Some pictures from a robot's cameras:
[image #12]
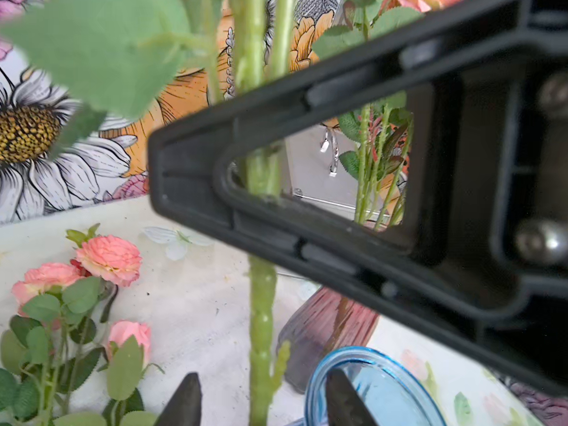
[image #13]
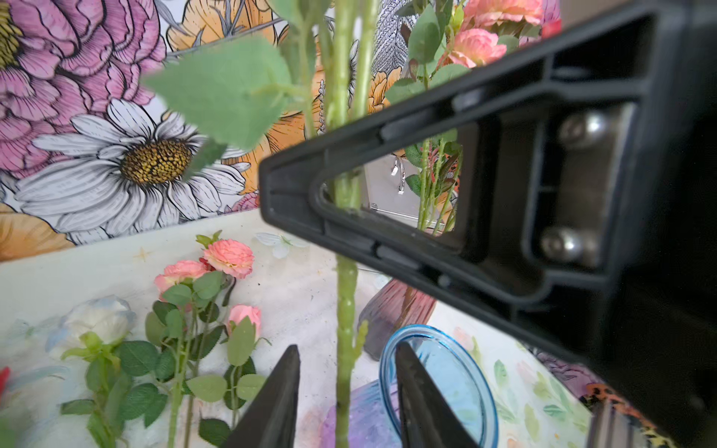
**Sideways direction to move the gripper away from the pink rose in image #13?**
right

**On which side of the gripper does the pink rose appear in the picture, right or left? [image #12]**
left

